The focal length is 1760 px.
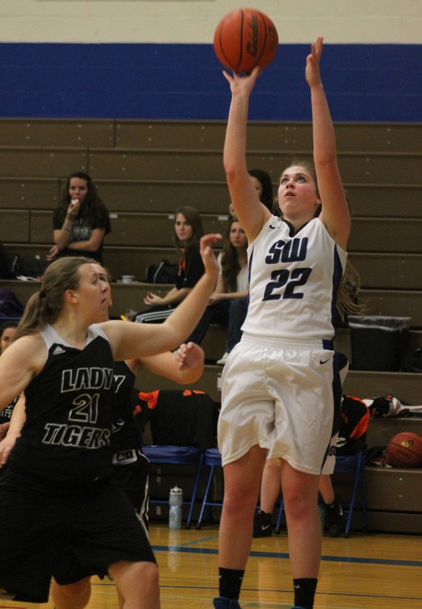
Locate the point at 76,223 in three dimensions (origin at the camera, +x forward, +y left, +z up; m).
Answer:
(17.09, 1.31, 0.78)

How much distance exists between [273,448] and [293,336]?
46 centimetres

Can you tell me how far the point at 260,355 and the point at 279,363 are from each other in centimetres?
13

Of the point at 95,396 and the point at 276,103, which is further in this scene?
the point at 276,103

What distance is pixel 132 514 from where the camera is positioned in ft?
19.5

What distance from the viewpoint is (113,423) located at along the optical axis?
281 inches

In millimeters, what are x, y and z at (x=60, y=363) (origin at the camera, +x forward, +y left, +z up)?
(5973, 508, -201)

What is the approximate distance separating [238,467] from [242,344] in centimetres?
54

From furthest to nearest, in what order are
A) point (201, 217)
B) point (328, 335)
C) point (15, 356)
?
point (201, 217), point (328, 335), point (15, 356)

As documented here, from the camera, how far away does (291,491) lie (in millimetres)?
6684

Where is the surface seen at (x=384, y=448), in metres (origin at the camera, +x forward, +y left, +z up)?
(13.85, -1.36, -1.13)

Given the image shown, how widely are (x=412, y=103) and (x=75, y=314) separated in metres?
13.8

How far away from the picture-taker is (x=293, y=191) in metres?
7.36

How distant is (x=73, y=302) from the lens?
6.30m

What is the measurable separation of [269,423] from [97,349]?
942mm

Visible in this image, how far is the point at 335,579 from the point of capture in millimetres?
9859

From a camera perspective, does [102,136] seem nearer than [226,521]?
No

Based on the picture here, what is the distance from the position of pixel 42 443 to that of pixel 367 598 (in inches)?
141

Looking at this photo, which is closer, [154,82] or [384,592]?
[384,592]

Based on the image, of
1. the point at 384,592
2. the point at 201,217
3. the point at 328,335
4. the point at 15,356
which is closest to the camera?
the point at 15,356

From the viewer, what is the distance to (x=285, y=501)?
265 inches

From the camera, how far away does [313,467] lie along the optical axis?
21.9 ft

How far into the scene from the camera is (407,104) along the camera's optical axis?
64.4 ft
